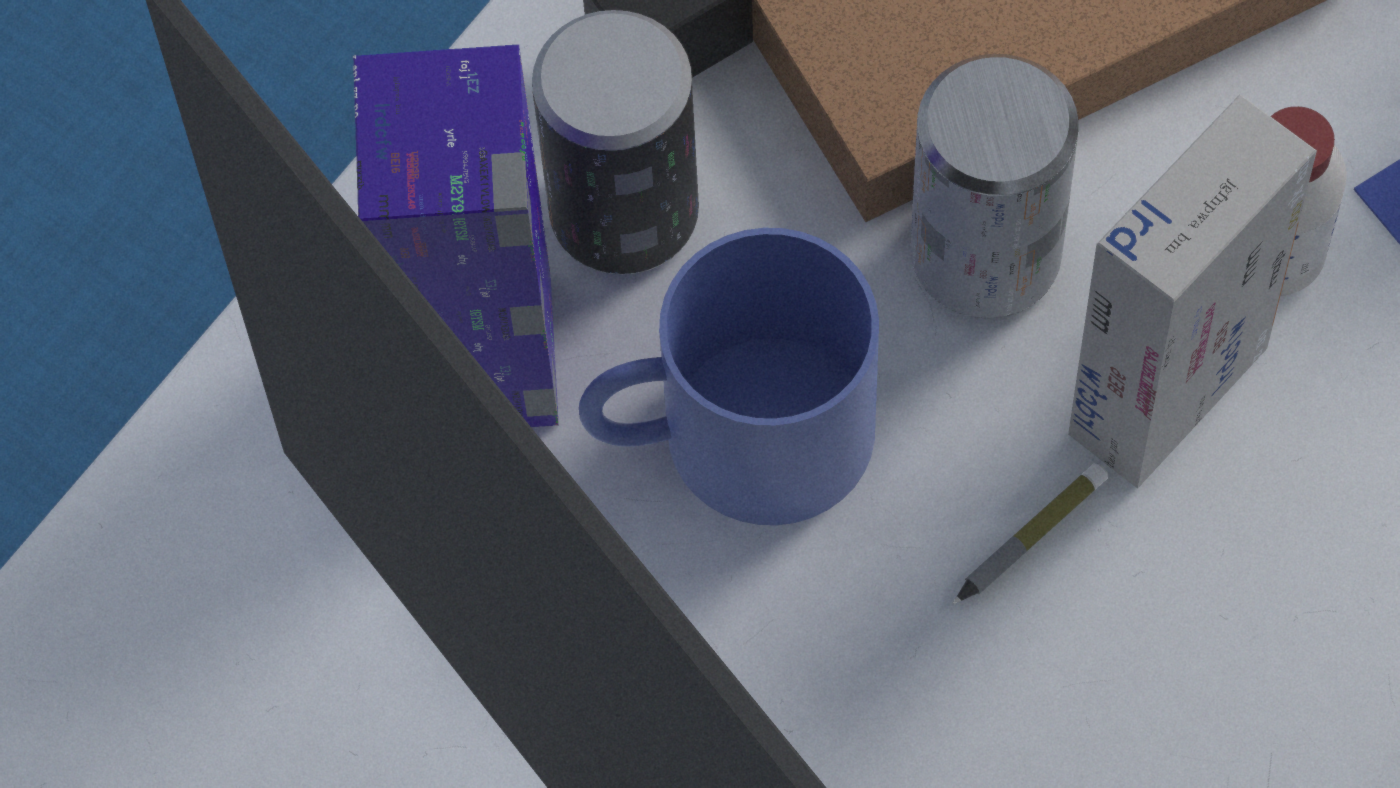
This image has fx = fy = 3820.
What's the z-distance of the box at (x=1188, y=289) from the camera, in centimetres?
roughly 147 cm

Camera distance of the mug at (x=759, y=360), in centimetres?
roughly 165 cm

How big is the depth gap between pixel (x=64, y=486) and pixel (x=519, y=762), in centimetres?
roughly 90 cm

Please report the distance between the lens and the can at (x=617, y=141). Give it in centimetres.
roughly 156 cm

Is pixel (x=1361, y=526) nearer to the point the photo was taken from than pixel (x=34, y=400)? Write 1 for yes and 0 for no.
1

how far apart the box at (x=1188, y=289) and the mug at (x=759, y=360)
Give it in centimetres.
roughly 25 cm

